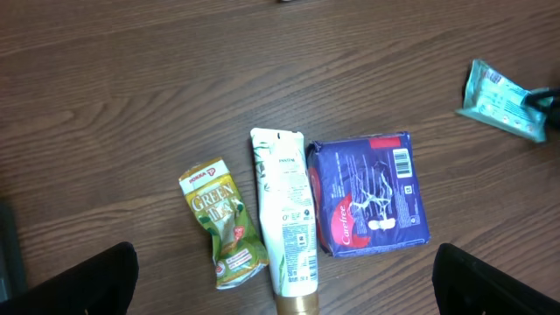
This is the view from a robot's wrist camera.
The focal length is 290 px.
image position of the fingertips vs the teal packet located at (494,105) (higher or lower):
lower
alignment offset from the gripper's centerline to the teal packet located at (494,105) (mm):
right: 297, down: 34
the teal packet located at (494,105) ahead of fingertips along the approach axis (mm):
313
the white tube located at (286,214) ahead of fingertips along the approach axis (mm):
186
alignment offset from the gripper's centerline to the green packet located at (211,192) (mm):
left: 73, down: 93
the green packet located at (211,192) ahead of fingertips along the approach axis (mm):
184
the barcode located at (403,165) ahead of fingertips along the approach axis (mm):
213
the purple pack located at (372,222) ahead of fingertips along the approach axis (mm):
174
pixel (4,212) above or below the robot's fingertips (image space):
above
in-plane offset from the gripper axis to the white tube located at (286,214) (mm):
right: 7, down: 124
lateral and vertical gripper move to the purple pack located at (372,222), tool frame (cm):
right: 9.9, down: 12.5
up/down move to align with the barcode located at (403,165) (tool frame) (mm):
down: 76
